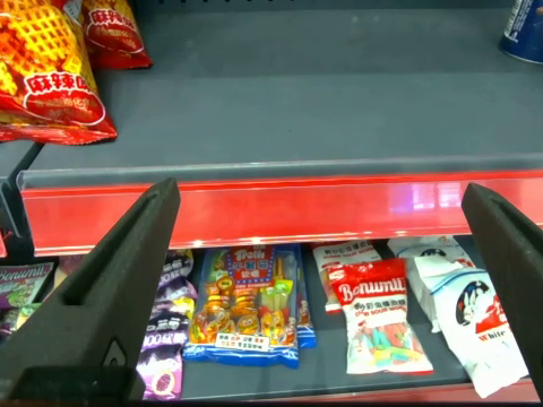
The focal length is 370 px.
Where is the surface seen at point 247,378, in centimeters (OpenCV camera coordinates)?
(-3.0, 22.5, 47.5)

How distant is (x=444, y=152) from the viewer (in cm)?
20.8

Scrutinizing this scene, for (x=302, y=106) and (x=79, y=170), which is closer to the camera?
(x=79, y=170)

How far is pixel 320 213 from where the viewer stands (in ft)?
0.66

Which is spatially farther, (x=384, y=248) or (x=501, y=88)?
(x=384, y=248)

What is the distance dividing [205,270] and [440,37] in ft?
1.40

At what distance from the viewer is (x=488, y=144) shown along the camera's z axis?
8.50 inches

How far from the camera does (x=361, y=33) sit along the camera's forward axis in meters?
0.35

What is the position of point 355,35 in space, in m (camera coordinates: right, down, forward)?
(0.081, -0.160, 0.349)

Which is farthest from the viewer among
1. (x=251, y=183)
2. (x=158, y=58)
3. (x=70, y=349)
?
(x=158, y=58)

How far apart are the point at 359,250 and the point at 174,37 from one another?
40.4 cm

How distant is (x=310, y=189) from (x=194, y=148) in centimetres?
7.3

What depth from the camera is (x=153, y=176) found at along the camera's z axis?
0.674ft

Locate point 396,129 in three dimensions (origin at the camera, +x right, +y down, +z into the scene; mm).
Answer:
(80, -47, 230)

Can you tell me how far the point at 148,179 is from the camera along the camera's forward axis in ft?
0.67

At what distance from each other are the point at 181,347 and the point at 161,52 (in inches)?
14.44

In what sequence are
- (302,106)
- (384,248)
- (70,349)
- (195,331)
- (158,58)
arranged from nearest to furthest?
(70,349), (302,106), (158,58), (195,331), (384,248)

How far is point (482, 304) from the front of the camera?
0.49 meters

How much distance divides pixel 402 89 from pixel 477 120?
0.195ft

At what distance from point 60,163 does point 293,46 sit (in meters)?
0.21

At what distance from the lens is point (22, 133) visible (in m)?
0.23

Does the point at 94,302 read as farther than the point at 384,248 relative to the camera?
No

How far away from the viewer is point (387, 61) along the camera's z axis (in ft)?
1.01
